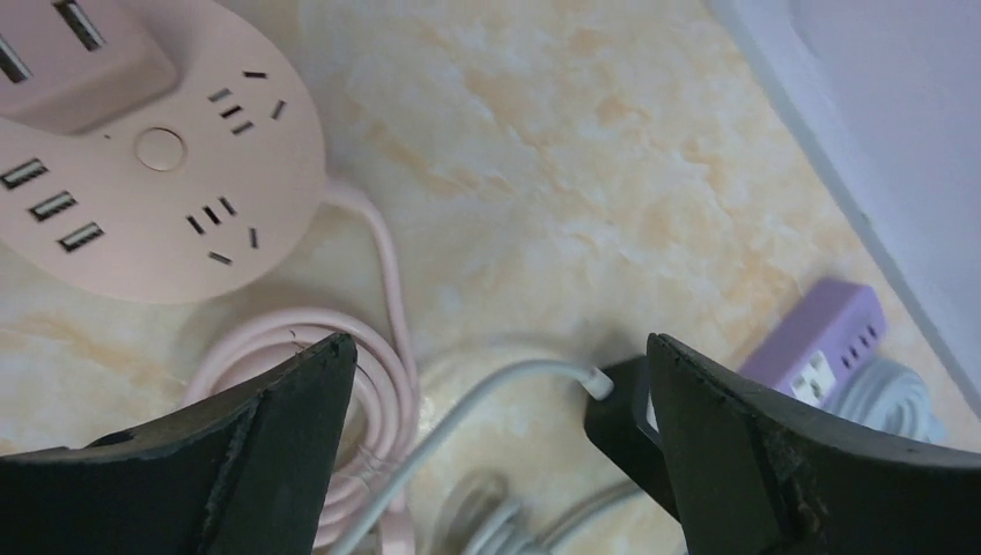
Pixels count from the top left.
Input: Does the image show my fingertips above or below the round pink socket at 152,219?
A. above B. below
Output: B
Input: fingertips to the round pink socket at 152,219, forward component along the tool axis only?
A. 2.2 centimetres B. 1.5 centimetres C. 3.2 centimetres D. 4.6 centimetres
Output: D
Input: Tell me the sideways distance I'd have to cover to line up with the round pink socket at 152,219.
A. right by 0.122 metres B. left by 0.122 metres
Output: B
